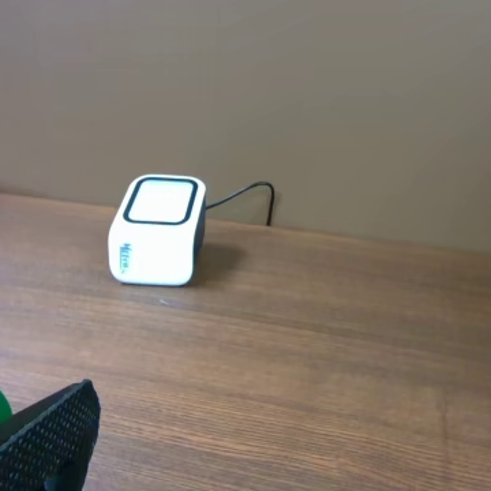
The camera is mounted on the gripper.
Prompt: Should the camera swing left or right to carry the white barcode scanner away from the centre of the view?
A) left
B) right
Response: B

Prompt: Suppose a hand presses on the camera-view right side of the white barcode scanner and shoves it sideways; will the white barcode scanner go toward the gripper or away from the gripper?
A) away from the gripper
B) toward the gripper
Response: A

